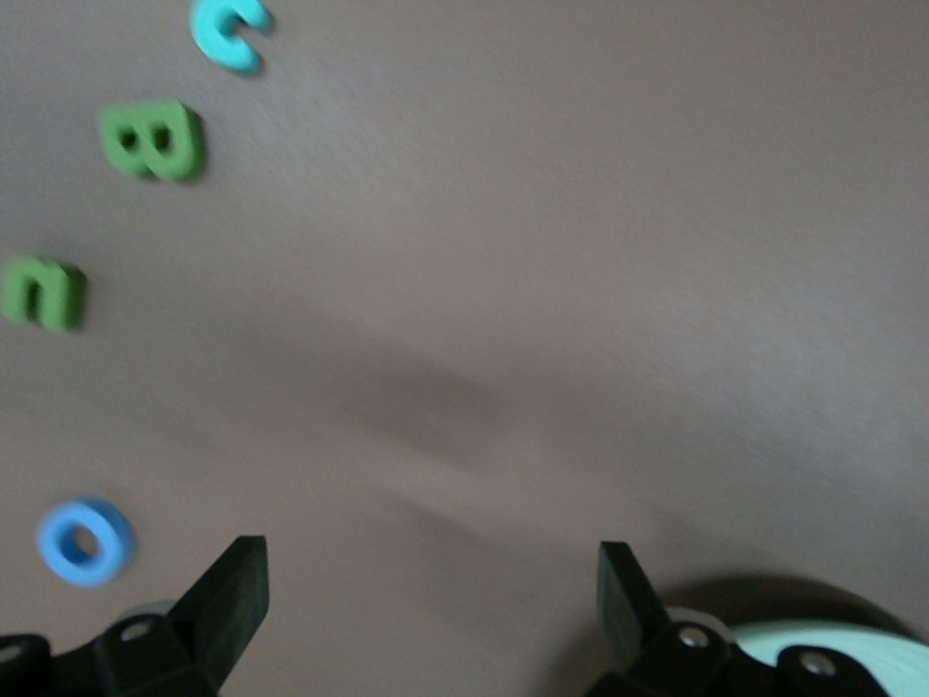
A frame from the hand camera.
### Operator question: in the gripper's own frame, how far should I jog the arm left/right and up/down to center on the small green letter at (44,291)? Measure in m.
0.147m left, 0.082m up

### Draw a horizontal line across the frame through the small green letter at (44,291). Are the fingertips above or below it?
below

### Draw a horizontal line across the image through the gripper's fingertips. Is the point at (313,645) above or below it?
below

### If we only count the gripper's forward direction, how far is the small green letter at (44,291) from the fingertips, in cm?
4.9cm

